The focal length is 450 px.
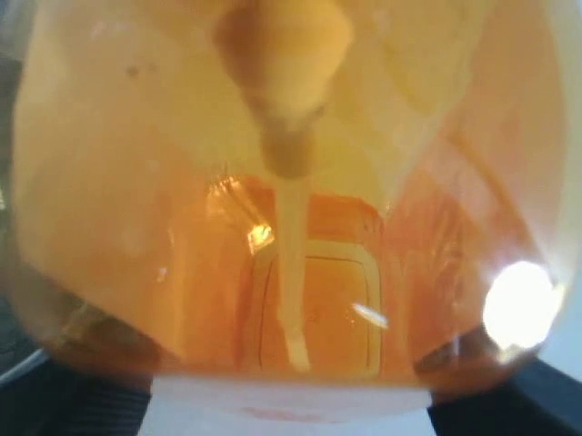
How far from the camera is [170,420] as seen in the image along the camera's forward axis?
0.215m

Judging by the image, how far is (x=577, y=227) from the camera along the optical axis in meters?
0.372

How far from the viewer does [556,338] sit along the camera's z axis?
0.319m

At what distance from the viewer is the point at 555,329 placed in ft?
1.059
